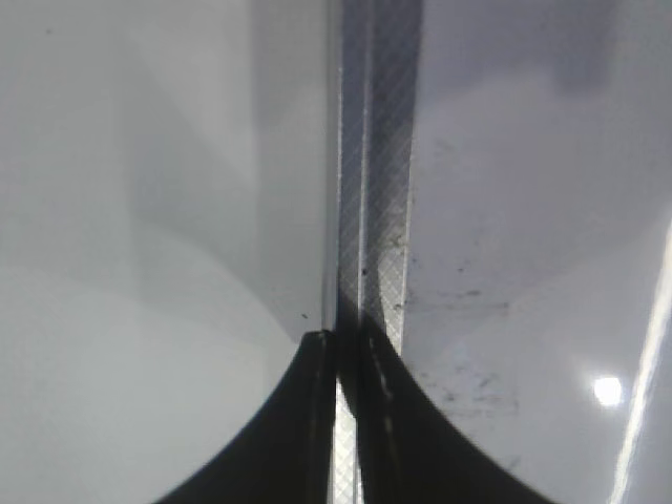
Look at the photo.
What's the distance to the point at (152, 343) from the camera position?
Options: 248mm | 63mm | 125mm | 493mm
125mm
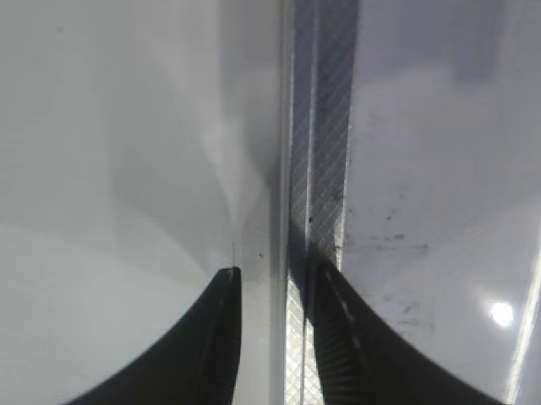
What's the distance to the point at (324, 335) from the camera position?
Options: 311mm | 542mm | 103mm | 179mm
103mm
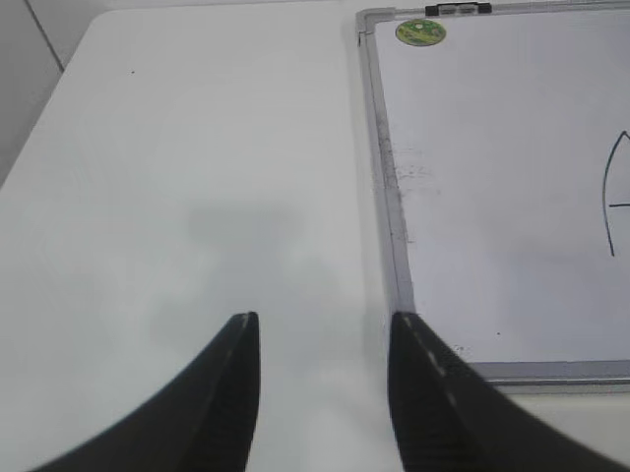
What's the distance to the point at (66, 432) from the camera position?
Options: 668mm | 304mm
304mm
